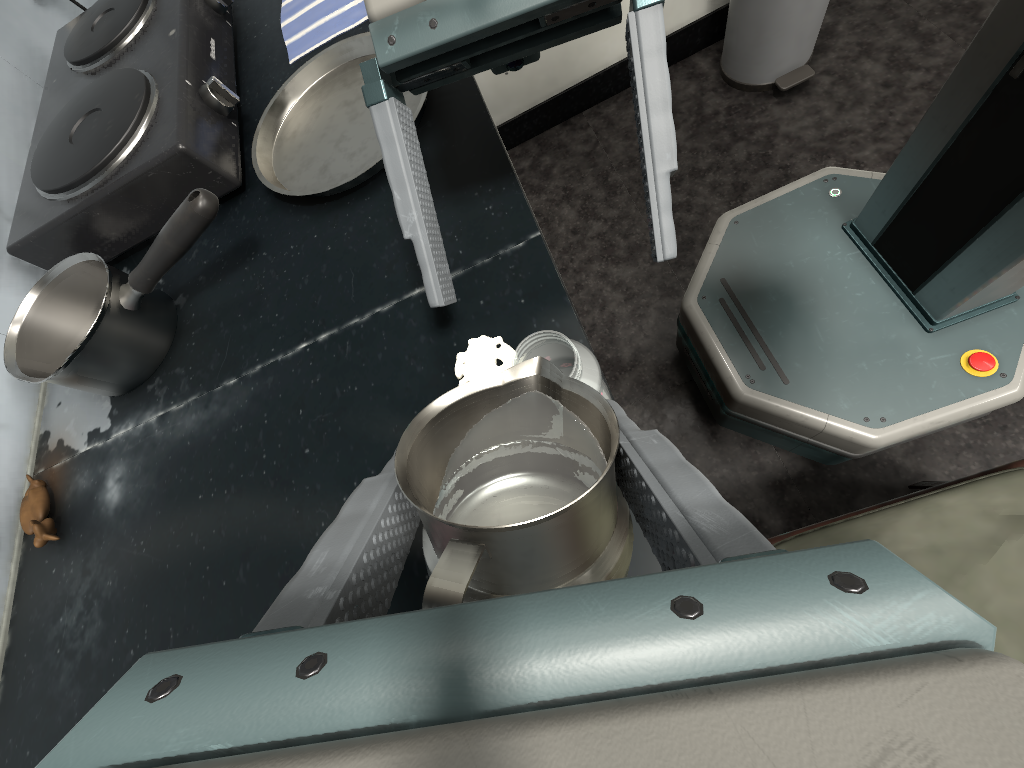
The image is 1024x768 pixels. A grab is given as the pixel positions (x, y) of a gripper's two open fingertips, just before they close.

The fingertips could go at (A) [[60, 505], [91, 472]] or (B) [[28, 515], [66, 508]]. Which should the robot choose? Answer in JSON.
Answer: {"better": "B", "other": "misses"}

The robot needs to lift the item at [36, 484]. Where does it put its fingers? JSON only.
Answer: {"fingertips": [[25, 549], [67, 481]]}

